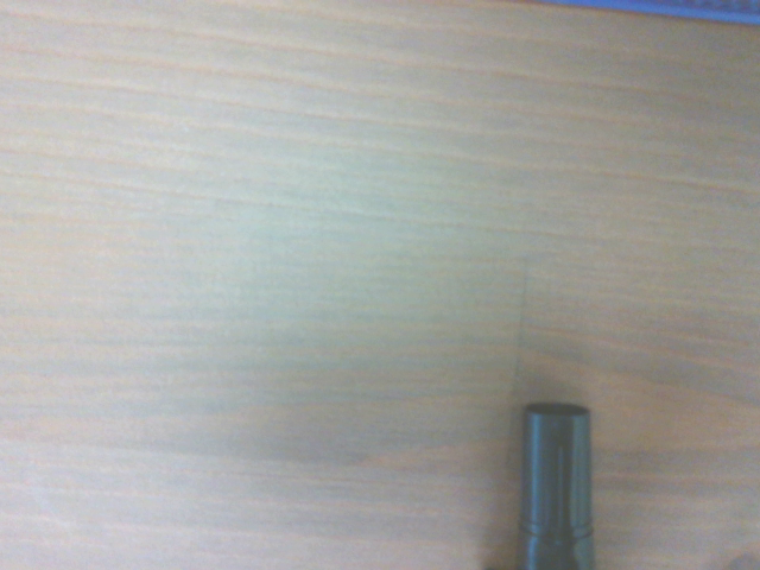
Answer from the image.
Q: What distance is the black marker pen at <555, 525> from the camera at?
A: 138 mm
